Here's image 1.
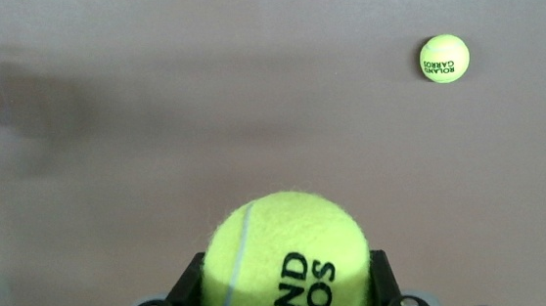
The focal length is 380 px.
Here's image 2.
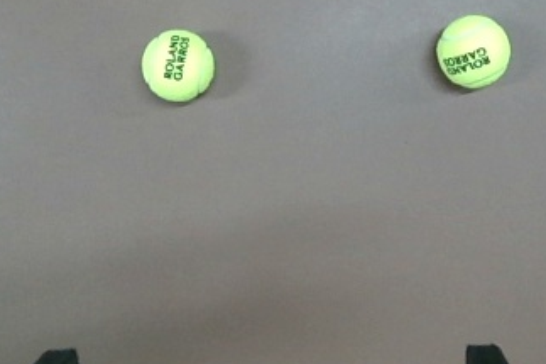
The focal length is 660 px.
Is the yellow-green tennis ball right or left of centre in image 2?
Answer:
left
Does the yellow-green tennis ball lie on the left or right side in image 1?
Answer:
right
